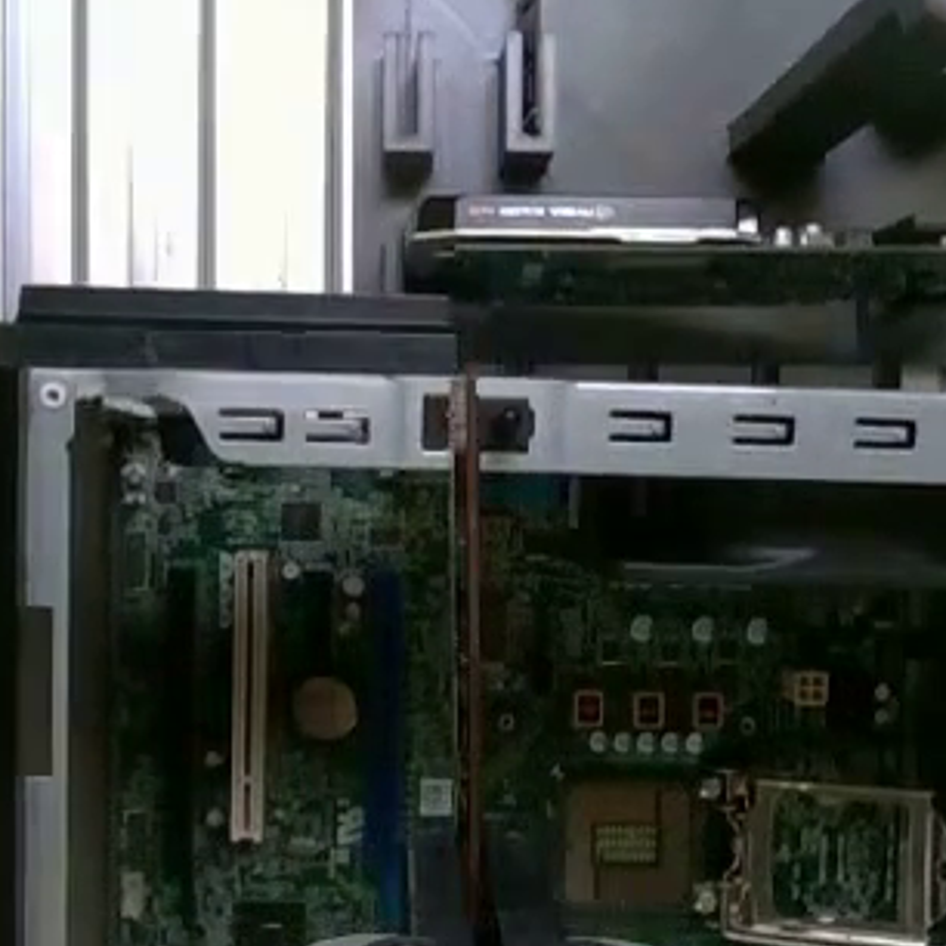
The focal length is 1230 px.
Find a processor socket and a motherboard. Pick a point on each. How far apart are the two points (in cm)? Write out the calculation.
Processor socket: pixel (836, 854), depth ≈ 37.8 cm
Motherboard: pixel (289, 712), depth ≈ 37.4 cm
Difference across the image ≈ 17.5 cm
Depth difference = 37.8 - 37.4 = 0.4 cm
Total distance = √(difference across the image² + depth difference²) = √(17.5² + 0.4²) = 17.5 cm
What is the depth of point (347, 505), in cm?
37.4
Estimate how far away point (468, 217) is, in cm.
30.8
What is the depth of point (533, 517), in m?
0.375
